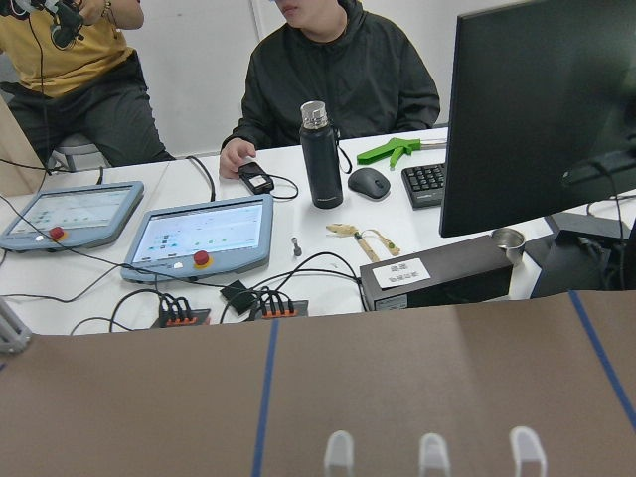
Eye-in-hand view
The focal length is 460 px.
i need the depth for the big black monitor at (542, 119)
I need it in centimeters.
56.7 centimeters

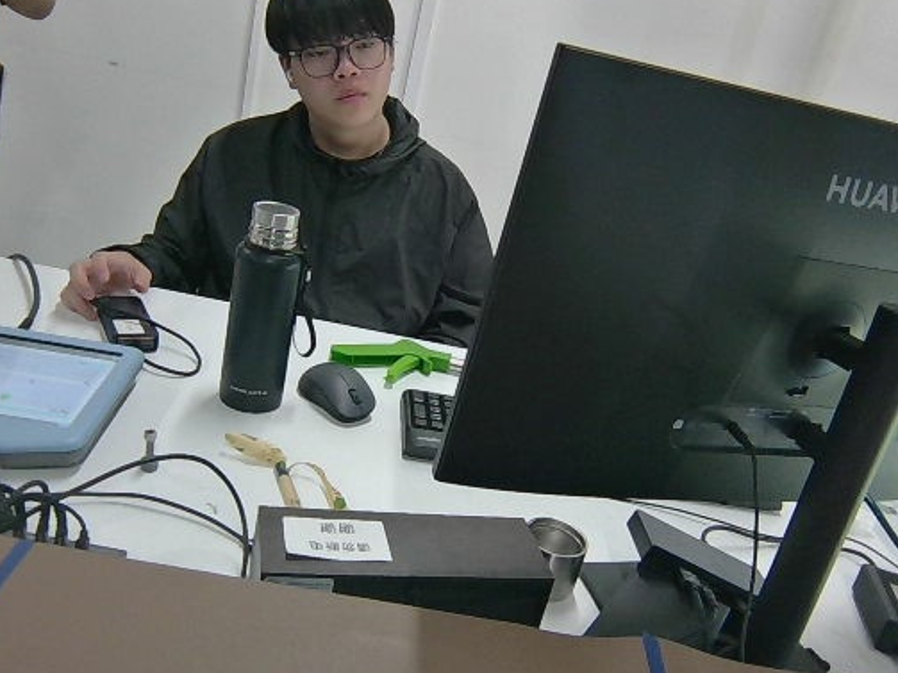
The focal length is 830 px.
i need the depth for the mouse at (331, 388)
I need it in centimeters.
94.8 centimeters

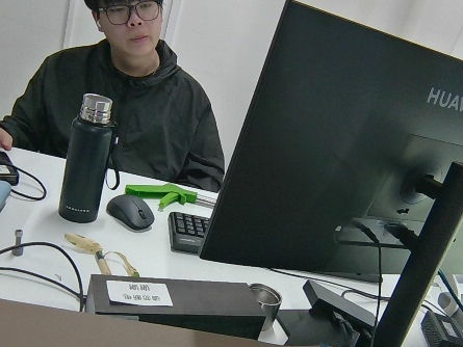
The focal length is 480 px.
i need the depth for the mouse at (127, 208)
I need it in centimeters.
92.4 centimeters

